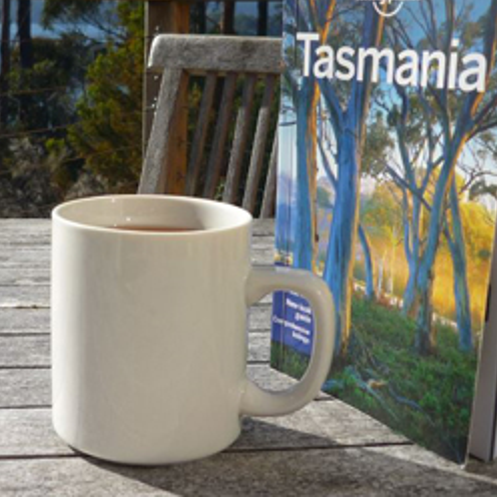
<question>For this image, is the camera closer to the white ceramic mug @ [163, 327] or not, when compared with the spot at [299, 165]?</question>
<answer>Yes</answer>
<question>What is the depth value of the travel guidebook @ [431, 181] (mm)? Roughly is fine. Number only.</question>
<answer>552</answer>
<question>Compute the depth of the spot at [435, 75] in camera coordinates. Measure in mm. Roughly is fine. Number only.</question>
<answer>548</answer>
